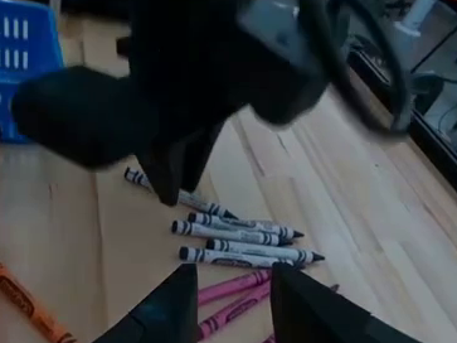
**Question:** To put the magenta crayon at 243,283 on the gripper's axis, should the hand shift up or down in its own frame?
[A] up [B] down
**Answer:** B

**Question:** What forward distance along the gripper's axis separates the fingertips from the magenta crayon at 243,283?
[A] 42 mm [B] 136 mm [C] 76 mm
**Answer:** B

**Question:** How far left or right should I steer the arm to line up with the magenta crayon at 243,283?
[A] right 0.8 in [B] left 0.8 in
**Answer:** A

